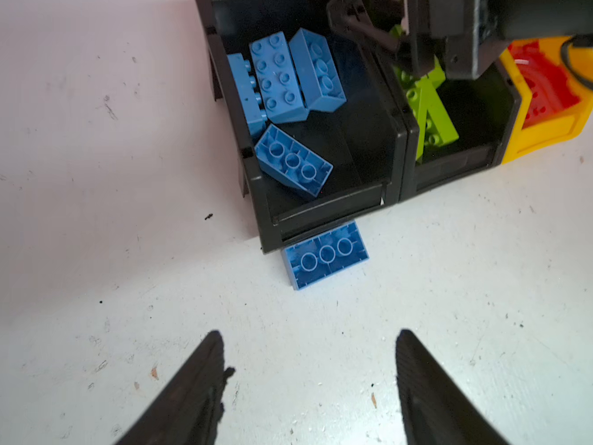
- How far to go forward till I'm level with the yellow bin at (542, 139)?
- 22.1 centimeters
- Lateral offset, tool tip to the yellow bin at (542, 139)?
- right: 23.7 centimeters
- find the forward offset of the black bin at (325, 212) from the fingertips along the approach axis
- 13.1 centimeters
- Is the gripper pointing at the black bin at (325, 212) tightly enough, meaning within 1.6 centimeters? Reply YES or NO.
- NO
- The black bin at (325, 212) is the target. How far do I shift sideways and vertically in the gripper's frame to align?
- right: 1.4 centimeters, then down: 3.5 centimeters
